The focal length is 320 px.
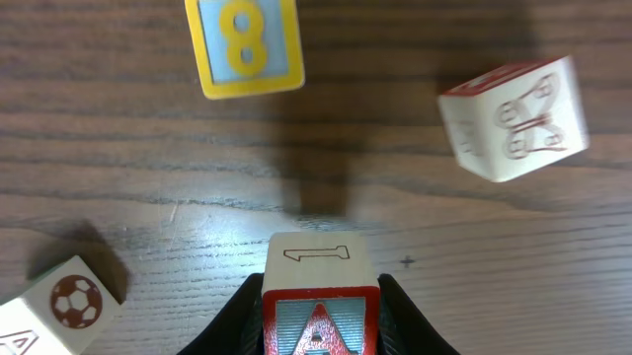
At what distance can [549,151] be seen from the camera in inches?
3.94

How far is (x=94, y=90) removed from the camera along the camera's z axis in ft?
0.392

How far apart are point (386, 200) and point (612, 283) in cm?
11.8

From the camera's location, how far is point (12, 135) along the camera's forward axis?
4.83 inches

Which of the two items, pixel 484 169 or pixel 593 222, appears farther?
pixel 593 222

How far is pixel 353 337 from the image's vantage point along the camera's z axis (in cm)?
8.3

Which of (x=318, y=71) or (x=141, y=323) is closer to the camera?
(x=318, y=71)

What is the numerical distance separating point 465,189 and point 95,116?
151 mm

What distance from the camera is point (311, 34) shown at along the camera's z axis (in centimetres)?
11.7

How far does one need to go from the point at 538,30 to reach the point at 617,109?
48 millimetres

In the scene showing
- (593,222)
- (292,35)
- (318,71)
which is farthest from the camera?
(593,222)

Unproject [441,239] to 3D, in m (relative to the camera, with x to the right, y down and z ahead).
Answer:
(0.054, 0.027, 0.140)

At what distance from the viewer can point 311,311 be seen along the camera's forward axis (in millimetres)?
80

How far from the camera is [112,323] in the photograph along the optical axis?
0.147m

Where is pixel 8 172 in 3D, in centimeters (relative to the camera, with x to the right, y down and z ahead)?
(-12.3, -0.2, 12.6)

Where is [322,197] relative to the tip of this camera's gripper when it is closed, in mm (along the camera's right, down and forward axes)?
(3, -25, 38)

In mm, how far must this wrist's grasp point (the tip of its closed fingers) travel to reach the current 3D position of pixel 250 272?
56

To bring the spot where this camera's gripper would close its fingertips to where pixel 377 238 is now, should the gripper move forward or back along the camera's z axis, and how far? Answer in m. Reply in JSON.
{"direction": "forward", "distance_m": 0.044}

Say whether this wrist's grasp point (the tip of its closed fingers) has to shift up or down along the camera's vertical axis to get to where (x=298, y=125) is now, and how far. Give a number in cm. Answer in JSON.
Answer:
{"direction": "up", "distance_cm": 5.4}

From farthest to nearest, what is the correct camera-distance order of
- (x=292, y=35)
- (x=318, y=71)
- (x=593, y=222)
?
(x=593, y=222) → (x=318, y=71) → (x=292, y=35)

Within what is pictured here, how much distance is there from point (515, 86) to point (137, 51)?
128mm

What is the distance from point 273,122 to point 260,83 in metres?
0.033

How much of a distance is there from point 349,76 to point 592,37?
9.3cm

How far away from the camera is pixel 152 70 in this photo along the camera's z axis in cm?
11.8

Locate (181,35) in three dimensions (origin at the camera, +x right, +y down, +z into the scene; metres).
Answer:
(-0.050, -0.052, 0.115)

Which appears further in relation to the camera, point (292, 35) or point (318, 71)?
point (318, 71)

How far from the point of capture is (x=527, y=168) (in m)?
0.101
